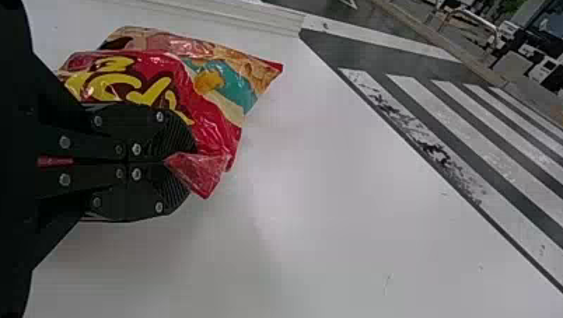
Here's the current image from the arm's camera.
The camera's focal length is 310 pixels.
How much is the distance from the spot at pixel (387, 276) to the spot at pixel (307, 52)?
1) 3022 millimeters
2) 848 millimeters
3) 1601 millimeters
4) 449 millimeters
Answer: 4
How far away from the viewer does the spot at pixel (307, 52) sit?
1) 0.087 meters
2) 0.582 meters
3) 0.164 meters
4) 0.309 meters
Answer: 2
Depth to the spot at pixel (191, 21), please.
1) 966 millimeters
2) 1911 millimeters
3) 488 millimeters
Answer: 3
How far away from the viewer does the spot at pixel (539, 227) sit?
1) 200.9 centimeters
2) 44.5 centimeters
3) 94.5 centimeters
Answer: 1
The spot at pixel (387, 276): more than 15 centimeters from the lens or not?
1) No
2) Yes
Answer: 2
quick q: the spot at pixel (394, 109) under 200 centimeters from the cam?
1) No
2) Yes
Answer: 1
